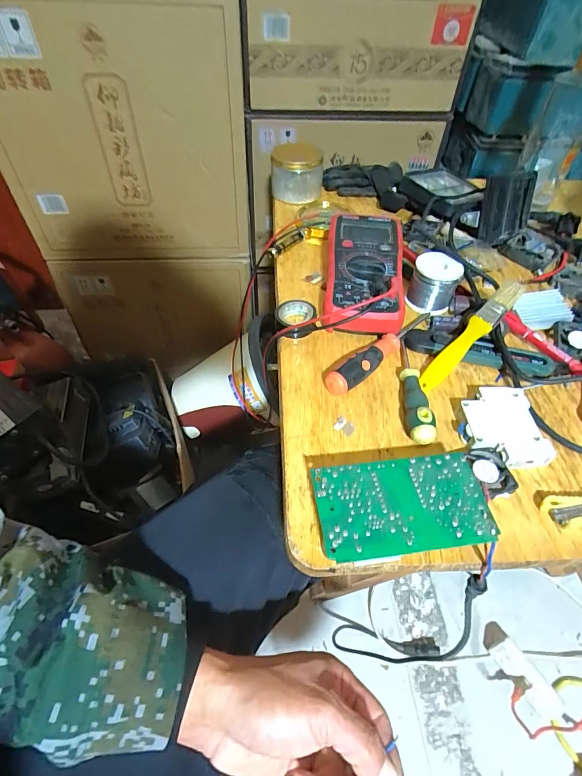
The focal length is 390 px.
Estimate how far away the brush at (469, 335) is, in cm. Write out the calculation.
Opposite edges: (518, 283), (421, 388)
Real size across the view: about 14.9 cm
Size in the image = sqrt((518 - 421)^2 + (388 - 283)^2) = 143 px
Depth = focal length * real size / size in the image = 390 * 14.9 / 143 = 40.6 cm
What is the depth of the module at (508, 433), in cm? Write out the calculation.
Opposite edges: (472, 446), (553, 446)
Real size across the view: about 7.4 cm
Size in the image = 553 - 472 = 81 px
Depth = focal length * real size / size in the image = 390 * 7.4 / 81 = 35.6 cm
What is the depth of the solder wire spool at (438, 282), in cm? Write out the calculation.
Opposite edges: (440, 251), (422, 314)
Real size across the view: about 7.7 cm
Size in the image = sqrt((440 - 422)^2 + (314 - 251)^2) = 66 px
Depth = focal length * real size / size in the image = 390 * 7.7 / 66 = 45.5 cm
